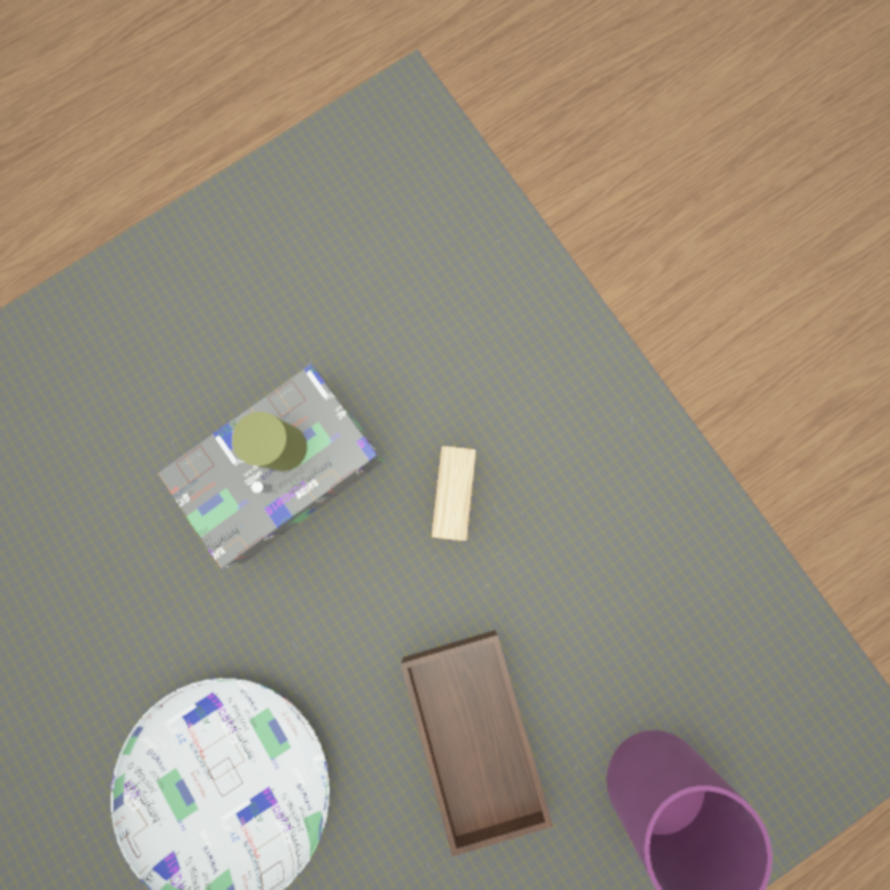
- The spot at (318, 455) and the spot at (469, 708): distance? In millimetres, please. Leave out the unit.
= 257
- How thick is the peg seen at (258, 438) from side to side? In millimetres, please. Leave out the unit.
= 41
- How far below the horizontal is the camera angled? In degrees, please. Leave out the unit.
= 83
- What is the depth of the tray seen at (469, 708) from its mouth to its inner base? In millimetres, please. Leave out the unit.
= 18
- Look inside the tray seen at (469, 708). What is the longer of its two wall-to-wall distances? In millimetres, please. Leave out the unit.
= 148
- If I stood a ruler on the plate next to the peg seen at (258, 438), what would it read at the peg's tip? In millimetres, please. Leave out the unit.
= 59
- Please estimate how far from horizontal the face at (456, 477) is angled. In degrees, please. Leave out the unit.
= 0
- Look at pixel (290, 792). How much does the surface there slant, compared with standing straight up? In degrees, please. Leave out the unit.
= 90
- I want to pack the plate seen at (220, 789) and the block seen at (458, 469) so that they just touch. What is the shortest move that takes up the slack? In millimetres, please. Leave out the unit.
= 186
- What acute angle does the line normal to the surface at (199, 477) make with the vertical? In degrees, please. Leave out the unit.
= 0
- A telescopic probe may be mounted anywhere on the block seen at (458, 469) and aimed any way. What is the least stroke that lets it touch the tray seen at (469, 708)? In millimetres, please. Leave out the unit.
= 85
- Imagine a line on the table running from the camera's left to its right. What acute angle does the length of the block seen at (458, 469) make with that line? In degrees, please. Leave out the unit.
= 84
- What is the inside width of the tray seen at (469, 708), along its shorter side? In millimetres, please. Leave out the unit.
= 77
